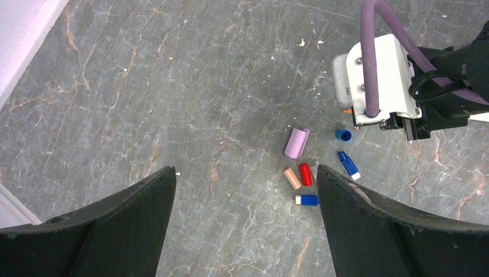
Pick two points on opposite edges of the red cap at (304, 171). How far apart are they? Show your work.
Real size: about 3.1 cm
Endpoints: (303, 164), (308, 185)
Size in the image = sqrt((308 - 303)^2 + (185 - 164)^2) = 22 px
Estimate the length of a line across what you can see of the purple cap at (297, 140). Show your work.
Real size: about 3.9 cm
Endpoints: (291, 157), (301, 130)
Size in the image = sqrt((301 - 291)^2 + (157 - 130)^2) = 29 px
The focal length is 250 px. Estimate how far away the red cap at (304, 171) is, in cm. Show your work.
Distance from the camera = focal length * real size / size in the image = 250 * 3.1 / 22 = 35.2 cm
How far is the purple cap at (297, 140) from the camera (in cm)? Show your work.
Distance from the camera = focal length * real size / size in the image = 250 * 3.9 / 29 = 33.6 cm
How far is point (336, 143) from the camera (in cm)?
34.9
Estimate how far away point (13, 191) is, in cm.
43.7
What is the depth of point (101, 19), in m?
0.398
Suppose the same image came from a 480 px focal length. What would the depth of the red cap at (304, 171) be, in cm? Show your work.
Distance from the camera = focal length * real size / size in the image = 480 * 3.1 / 22 = 67.6 cm
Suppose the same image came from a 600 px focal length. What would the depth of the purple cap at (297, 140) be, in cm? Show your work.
Distance from the camera = focal length * real size / size in the image = 600 * 3.9 / 29 = 80.7 cm
